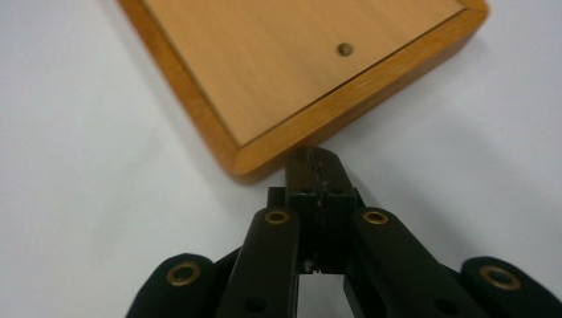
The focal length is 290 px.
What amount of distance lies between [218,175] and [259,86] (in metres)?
0.043

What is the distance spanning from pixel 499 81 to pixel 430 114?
3.7 centimetres

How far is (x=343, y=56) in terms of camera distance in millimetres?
131

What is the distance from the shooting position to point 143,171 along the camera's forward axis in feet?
0.382

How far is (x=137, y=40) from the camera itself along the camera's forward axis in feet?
0.453

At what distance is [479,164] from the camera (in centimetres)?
11.4

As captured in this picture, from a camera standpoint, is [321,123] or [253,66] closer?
[321,123]

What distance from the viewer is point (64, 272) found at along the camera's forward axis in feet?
0.345

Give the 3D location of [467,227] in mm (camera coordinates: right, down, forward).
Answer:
(71, 25, 107)

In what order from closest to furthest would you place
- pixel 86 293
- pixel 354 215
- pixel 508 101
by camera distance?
pixel 354 215 → pixel 86 293 → pixel 508 101

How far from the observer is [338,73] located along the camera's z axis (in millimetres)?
128

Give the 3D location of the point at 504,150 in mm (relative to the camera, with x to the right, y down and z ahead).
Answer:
(91, -4, 116)

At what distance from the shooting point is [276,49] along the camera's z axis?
13.4 centimetres

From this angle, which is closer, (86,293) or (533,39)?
(86,293)

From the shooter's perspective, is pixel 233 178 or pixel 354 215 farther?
pixel 233 178

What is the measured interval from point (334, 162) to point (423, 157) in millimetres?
48

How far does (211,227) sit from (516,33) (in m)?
0.162

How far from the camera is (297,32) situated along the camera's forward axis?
13.6cm

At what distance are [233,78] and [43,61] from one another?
0.092m

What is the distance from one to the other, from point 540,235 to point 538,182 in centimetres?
2.1

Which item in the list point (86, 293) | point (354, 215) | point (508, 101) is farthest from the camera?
point (508, 101)

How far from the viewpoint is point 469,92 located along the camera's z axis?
4.92 inches

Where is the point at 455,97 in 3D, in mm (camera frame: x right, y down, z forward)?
(76, -27, 124)
